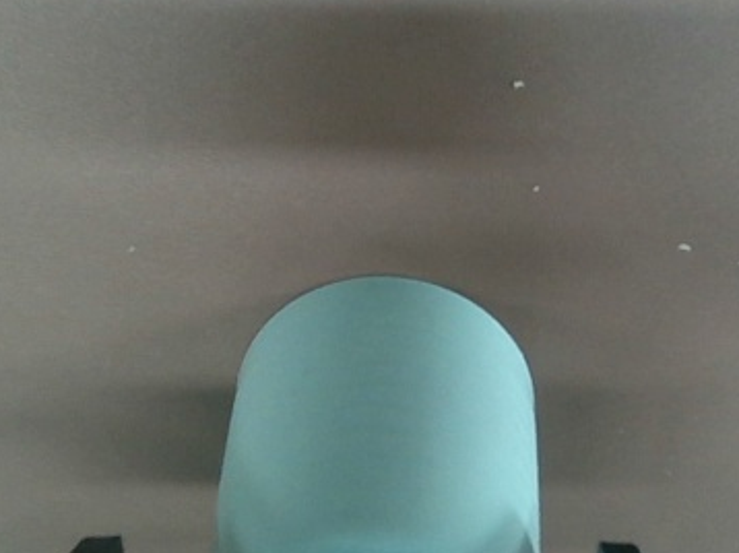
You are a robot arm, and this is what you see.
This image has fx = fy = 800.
Input: Which is the far one, the point at (494,275) or the point at (508,545)?
Output: point at (494,275)
Input: Determine whether the point at (85,300) is positioned farther from the camera than the point at (242,426). True or false?
Output: True
Input: How much is the distance from the point at (281,98) to the point at (242,426)? [cm] Leave out the unit.
Output: 7.0
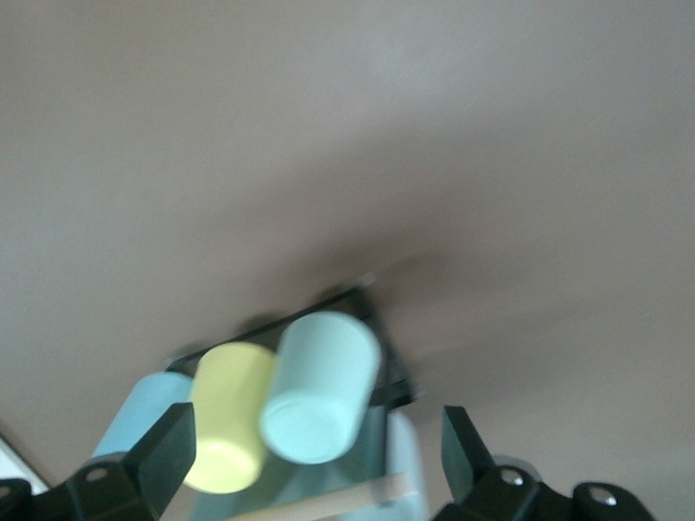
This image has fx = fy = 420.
Input: Which is the far one, the mint cup located at (320,384) or the blue cup located at (136,417)?
Output: blue cup
Input: Determine whether the point at (464,204) is positioned farther from the camera than the yellow cup located at (230,417). True or false?
Output: True
Input: How much is the distance from the yellow cup located at (230,417) to the mint cup located at (320,384)? [cm] Leave out the unit.
Output: 7.3
